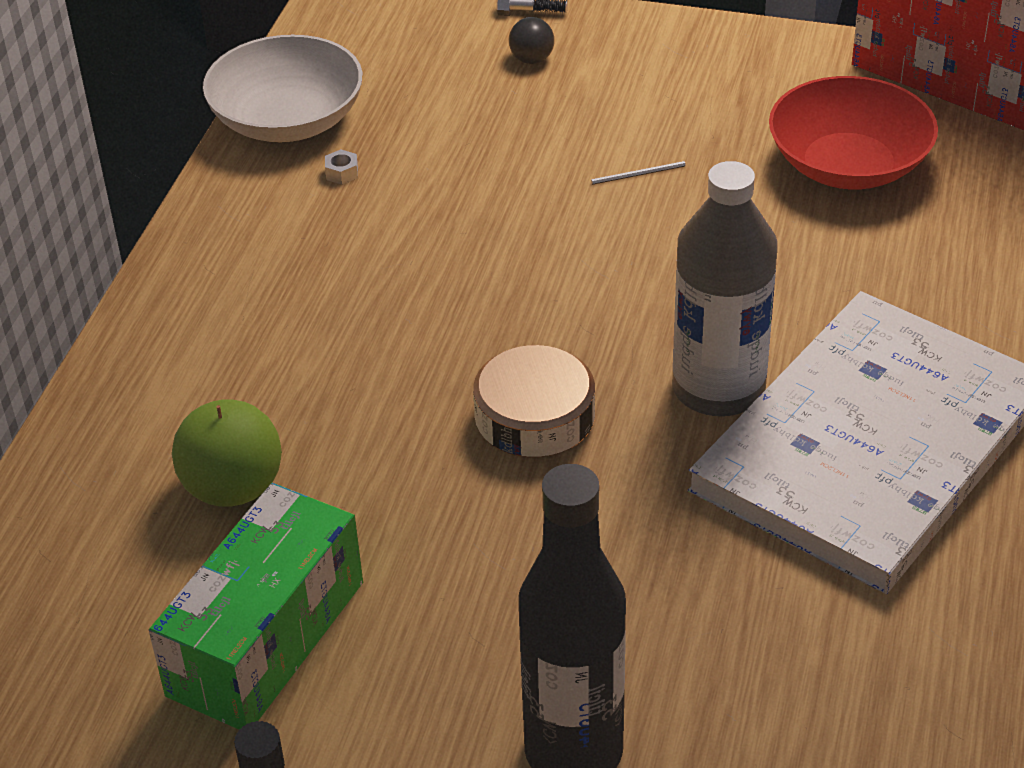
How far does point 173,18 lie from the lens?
11.153 feet

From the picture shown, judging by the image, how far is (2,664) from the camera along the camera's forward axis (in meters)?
1.25

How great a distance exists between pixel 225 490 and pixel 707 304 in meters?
0.34

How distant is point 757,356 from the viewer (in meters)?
1.36

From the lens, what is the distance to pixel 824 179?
154.0 cm

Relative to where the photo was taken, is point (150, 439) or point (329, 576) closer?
point (329, 576)

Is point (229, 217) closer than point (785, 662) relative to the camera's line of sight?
No

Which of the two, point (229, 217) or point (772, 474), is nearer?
point (772, 474)

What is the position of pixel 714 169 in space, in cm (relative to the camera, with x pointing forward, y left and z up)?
(129.1, -13.3, 14.0)

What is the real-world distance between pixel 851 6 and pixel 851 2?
0.49 inches

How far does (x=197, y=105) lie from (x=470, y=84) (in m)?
1.61

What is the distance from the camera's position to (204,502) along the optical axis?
134.7cm

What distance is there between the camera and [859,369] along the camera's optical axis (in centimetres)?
139.3

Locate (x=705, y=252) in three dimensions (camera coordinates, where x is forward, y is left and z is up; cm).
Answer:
(130.3, -12.8, 8.7)

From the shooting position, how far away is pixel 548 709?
1125 mm

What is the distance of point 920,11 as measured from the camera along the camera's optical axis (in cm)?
161.7

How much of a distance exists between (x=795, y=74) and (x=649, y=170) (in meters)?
0.19
